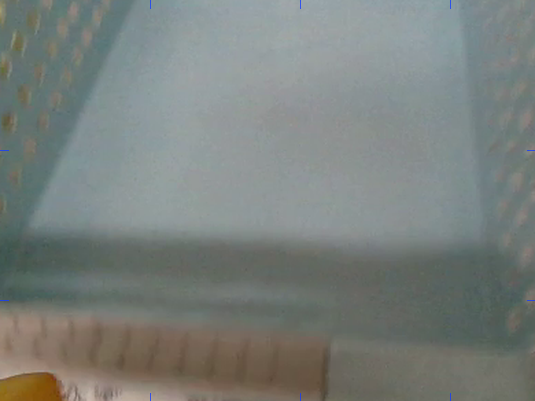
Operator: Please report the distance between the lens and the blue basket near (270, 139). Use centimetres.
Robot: 25.0 cm.
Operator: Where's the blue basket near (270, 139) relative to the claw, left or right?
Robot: Left.
